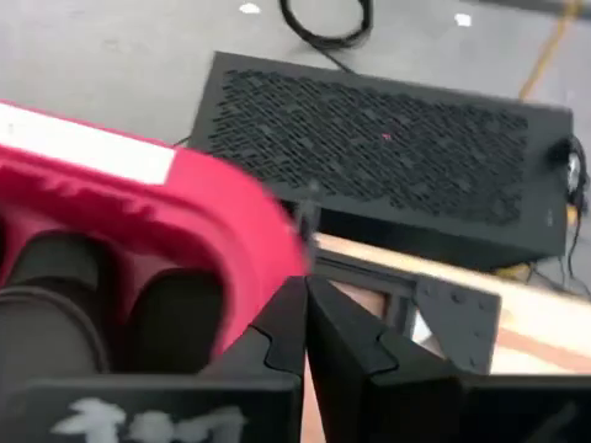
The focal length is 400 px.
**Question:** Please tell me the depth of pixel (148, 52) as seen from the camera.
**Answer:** I'd estimate 117.9 cm.

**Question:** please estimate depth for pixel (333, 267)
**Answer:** About 30.7 cm.

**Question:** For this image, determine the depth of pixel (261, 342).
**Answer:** Approximately 6.6 cm.

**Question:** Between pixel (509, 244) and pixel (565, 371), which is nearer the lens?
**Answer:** It looks like pixel (565, 371) is nearer.

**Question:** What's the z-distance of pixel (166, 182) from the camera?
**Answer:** Its depth is about 12.4 cm.

